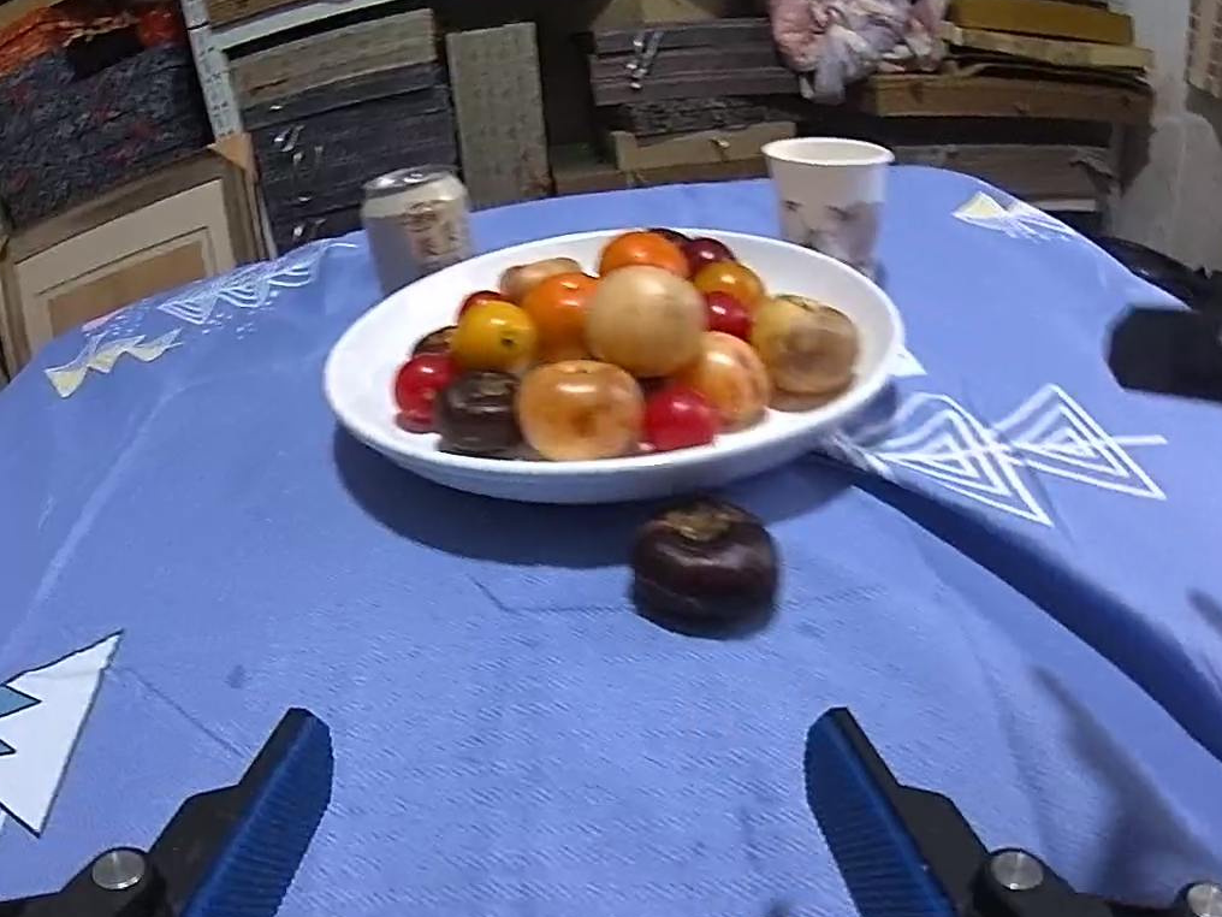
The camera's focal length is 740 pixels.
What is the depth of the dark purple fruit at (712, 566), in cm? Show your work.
True span ~ 4.3 cm
Edge pixels: (630, 566), (779, 566)
Span in pixels = 779 - 630 = 149 px
Depth = focal length * true span / span in pixels = 740 * 4.3 / 149 = 21.4 cm
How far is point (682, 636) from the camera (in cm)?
21.2
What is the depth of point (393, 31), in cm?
109.2
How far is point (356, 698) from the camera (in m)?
0.210
